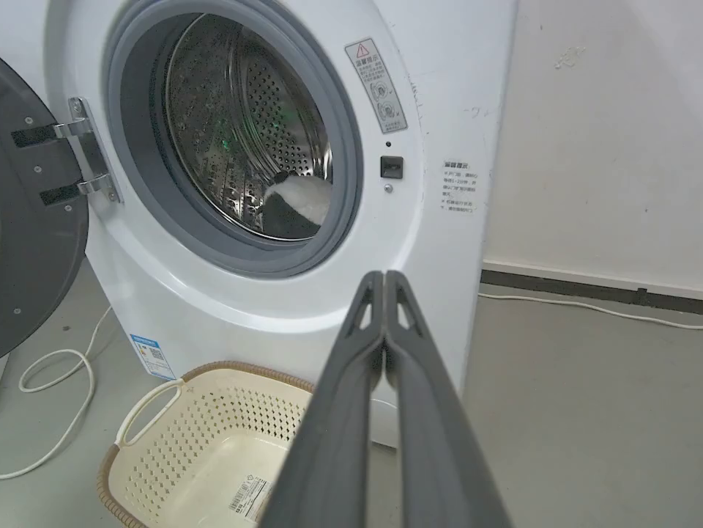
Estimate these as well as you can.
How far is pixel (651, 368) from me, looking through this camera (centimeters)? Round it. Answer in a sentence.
Pixel (651, 368) has a depth from the camera of 68 centimeters.
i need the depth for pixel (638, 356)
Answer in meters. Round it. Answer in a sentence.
From the viewpoint of this photo, pixel (638, 356) is 0.70 meters away.
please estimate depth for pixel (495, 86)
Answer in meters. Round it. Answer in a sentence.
The distance between the lens and pixel (495, 86) is 0.27 meters.
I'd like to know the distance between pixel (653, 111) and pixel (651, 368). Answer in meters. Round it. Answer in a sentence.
Pixel (653, 111) and pixel (651, 368) sit about 0.51 meters from each other.
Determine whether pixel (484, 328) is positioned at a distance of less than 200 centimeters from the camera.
Yes
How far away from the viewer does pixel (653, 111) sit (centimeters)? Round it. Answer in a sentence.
Along the camera's viewing axis, pixel (653, 111) is 64 centimeters out.
